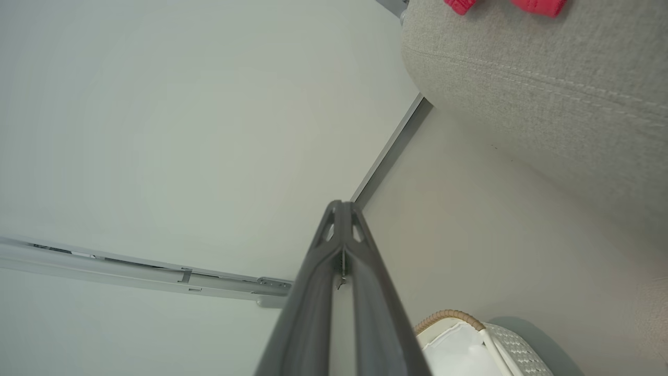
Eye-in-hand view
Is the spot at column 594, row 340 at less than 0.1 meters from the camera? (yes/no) No.
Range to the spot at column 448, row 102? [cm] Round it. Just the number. 32
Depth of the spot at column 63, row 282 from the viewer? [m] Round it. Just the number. 0.63
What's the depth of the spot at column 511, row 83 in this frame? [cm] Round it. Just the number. 20
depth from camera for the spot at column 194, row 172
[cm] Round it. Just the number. 70
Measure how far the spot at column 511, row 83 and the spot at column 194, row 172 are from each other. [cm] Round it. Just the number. 72
